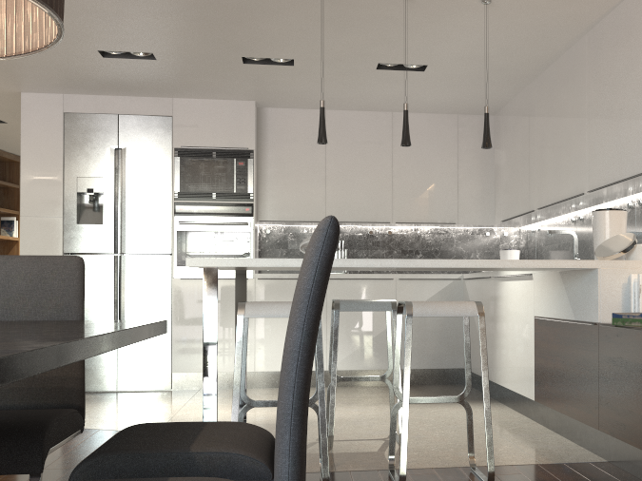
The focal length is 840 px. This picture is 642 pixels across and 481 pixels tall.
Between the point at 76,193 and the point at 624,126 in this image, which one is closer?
the point at 624,126

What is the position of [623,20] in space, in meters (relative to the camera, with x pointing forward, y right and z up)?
(4.63, 1.72, 1.26)

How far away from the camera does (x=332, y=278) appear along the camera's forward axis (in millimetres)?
7394

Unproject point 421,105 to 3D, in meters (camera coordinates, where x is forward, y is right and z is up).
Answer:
(7.44, 0.90, 1.20)

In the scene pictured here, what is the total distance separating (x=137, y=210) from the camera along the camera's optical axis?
24.2ft

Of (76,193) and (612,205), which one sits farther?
(76,193)

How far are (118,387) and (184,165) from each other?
6.41ft

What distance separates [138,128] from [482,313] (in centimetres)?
463

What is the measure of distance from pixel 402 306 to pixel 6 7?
2.42 metres

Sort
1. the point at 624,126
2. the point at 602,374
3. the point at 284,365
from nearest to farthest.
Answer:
the point at 284,365 → the point at 602,374 → the point at 624,126

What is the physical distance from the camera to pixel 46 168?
24.2ft

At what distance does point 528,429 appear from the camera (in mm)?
4942

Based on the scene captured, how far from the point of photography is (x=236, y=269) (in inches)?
175

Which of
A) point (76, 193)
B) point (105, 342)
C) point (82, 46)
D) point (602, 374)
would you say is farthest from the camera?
point (76, 193)

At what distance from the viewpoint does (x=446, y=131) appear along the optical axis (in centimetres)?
776

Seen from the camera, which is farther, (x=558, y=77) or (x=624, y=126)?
(x=558, y=77)

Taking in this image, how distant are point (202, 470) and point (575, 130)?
4.21 m

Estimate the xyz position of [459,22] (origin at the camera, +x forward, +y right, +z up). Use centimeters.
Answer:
(514, 86, 134)

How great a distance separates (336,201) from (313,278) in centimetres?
643

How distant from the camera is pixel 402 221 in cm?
770

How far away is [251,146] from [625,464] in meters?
4.61

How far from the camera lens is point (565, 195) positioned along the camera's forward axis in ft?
18.5

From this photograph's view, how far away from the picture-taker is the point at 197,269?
737 cm
